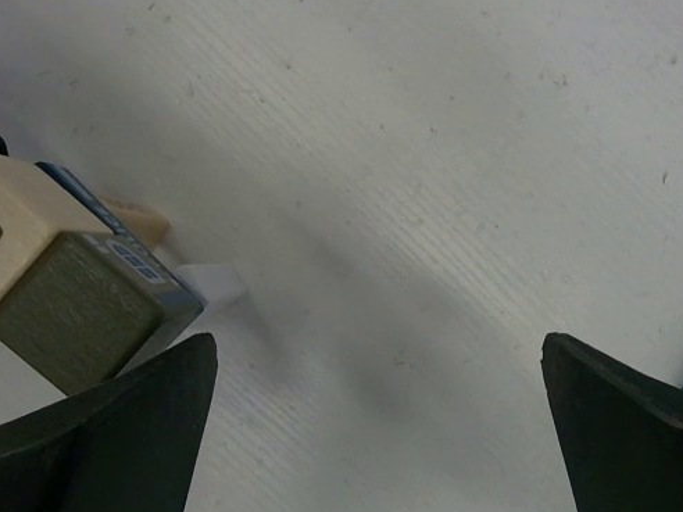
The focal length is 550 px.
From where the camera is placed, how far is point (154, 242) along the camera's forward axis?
22.4 cm

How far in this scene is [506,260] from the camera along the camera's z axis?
22.1 cm

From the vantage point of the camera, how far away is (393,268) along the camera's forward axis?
223 mm

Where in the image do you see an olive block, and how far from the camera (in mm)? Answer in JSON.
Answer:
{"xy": [77, 310], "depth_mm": 123}

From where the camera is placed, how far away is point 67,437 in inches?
3.26

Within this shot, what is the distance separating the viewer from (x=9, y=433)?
0.279 feet

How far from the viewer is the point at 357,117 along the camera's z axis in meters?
0.224

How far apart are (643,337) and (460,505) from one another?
104mm

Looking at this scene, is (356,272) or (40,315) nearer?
(40,315)

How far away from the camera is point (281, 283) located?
224 mm

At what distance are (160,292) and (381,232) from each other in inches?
4.39

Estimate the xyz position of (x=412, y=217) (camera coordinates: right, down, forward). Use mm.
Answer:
(29, -16, 222)

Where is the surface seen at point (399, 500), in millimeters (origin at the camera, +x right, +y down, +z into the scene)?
(24, 101, 221)

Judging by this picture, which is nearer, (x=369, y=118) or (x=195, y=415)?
(x=195, y=415)

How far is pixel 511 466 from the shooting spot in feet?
0.721

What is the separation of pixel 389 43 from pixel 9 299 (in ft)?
0.547

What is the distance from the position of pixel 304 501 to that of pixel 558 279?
13.9 cm
